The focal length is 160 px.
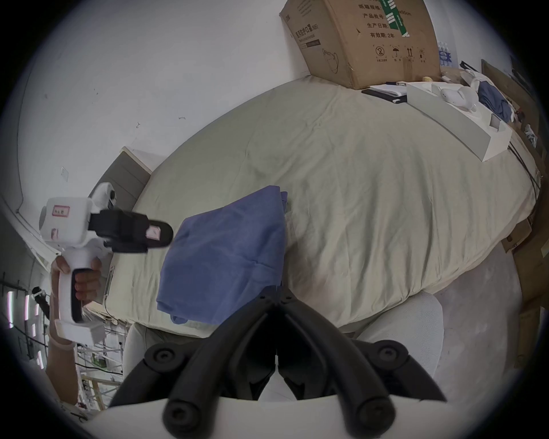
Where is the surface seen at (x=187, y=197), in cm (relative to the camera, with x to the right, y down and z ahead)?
(-26.3, -6.7, 44.5)

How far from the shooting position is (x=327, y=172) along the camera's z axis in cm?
26.2

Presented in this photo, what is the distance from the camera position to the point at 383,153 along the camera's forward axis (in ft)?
0.76

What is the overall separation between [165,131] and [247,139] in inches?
38.74

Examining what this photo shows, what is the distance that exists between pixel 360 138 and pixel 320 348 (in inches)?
13.61

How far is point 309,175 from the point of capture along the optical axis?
27.6 centimetres

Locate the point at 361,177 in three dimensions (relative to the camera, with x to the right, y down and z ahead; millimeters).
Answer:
(137, -66, 227)

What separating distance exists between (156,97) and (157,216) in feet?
3.11

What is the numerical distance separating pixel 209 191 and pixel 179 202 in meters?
0.14

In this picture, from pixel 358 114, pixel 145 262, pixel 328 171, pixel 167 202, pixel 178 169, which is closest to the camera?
pixel 328 171

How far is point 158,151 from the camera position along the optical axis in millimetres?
1053

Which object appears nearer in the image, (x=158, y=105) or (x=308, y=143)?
(x=308, y=143)

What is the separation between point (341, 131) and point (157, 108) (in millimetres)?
1254

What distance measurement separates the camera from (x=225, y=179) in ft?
1.28

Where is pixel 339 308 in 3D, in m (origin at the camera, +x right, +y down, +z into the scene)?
(0.072, 0.098, 0.155)

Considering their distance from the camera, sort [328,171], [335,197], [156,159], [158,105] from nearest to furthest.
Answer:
[335,197]
[328,171]
[158,105]
[156,159]

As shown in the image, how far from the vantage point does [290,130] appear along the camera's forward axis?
0.39m

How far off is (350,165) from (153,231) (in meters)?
0.32

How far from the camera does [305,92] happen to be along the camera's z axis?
545 millimetres

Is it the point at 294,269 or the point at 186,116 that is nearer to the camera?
the point at 294,269

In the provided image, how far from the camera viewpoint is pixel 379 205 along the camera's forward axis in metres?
0.19

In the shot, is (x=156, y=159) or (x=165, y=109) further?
(x=156, y=159)

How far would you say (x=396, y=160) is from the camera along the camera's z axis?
0.21 meters
